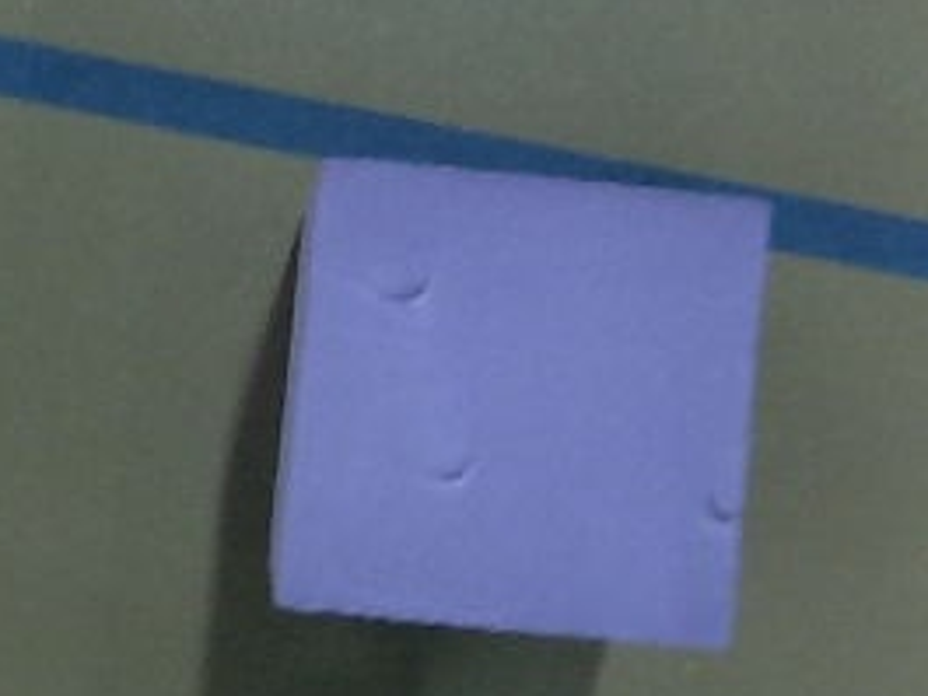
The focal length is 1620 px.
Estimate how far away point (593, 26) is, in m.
0.274
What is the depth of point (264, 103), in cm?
27.3
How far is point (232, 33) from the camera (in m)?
0.273
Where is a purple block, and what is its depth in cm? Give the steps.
Position in the image: (523, 348)
Opposite edges: (291, 381), (748, 425)
Apparent size = sqrt((748 - 291)^2 + (425 - 381)^2) = 459 px
True size ≈ 6.1 cm
Depth = focal length * true size / apparent size = 1620 * 6.1 / 459 = 21.5 cm
